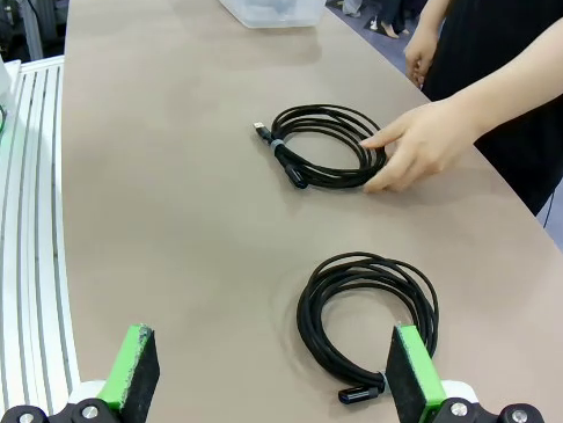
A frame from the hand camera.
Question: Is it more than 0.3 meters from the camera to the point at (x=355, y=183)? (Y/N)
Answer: Y

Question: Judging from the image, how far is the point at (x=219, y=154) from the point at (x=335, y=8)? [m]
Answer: About 3.596 meters

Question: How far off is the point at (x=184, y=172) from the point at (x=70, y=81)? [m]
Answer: About 0.301 meters

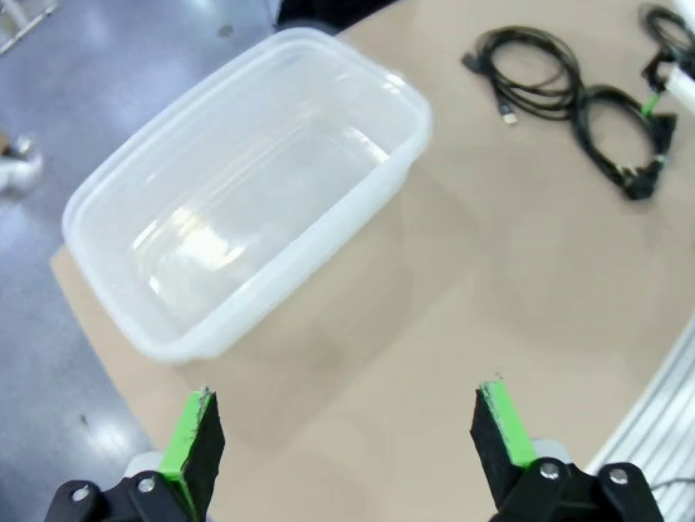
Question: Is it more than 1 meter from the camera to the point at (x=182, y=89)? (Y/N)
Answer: Y

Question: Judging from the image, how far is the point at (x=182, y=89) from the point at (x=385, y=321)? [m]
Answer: About 1.726 meters

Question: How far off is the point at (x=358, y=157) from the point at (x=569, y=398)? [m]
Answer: About 0.345 meters

